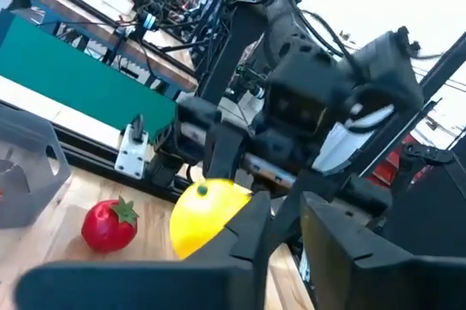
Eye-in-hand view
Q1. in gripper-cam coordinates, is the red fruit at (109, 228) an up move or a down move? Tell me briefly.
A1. Direction: down.

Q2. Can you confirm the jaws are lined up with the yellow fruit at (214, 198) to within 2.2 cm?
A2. No

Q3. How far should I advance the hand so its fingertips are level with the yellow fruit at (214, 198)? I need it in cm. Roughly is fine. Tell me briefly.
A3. 4 cm forward.

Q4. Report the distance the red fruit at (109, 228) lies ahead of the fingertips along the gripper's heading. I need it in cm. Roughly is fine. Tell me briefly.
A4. Around 21 cm forward.

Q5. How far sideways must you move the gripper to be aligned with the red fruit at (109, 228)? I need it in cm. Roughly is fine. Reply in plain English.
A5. 21 cm to the left to line up with the red fruit at (109, 228).

